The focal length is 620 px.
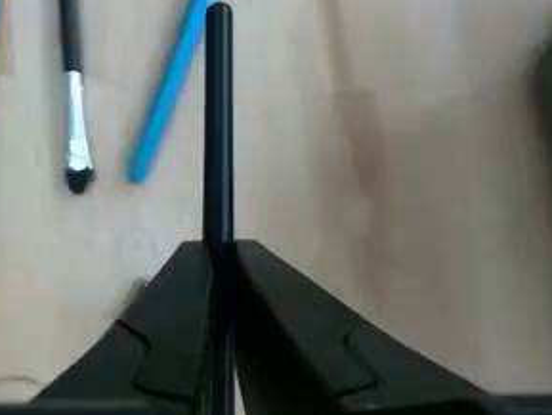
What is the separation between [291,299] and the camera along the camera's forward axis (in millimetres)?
84

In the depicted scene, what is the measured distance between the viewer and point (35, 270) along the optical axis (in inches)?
7.09

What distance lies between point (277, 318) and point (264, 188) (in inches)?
4.44

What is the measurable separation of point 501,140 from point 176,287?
142mm

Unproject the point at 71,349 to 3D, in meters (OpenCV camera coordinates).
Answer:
(-0.060, 0.042, 0.179)

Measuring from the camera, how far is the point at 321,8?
0.648 ft

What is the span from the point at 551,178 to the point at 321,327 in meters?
0.144

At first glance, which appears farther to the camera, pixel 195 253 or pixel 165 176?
pixel 165 176

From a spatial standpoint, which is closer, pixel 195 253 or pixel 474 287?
pixel 195 253

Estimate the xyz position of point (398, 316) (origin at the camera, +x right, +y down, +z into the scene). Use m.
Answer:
(0.034, 0.031, 0.189)

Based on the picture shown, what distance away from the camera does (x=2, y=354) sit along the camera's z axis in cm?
17.7

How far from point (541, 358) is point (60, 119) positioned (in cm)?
15.7

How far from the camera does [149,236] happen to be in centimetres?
18.4

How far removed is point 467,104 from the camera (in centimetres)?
20.1

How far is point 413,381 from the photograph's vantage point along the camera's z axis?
64 mm

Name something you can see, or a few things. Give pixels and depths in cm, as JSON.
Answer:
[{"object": "black paintbrush", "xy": [218, 117], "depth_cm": 11.0}]

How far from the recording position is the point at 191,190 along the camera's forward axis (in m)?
0.187

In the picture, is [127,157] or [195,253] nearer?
[195,253]
